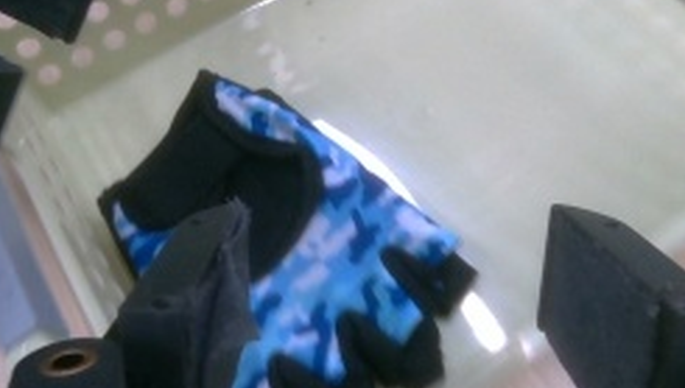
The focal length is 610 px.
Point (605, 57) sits 0.25 m from the camera.
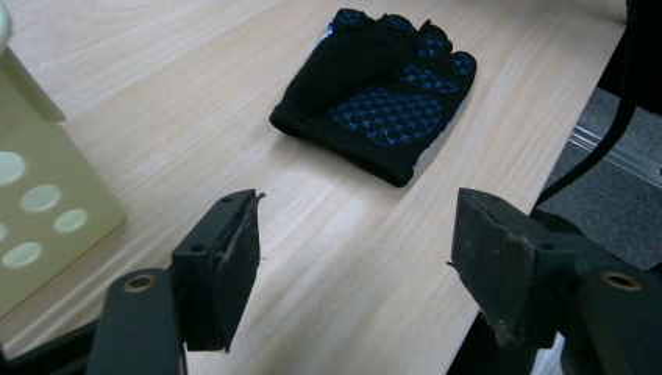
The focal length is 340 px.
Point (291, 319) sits 0.12 m from the camera.
